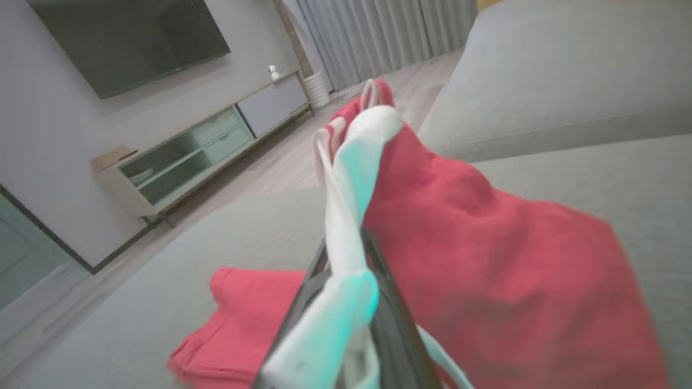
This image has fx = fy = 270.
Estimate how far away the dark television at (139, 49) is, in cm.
190.0
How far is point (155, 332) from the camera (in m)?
0.270
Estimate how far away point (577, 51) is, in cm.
45.2
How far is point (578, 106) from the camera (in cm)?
35.6
